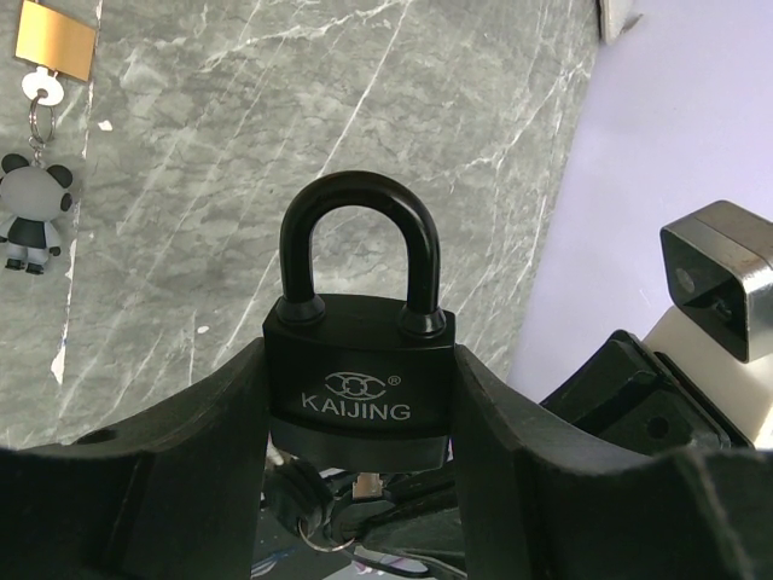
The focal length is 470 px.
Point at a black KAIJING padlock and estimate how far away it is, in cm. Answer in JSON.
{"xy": [360, 365], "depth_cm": 12.2}
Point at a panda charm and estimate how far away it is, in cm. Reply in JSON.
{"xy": [33, 192], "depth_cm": 22.5}
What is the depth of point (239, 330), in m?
0.36
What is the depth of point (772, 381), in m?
0.15
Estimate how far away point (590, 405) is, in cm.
17.3
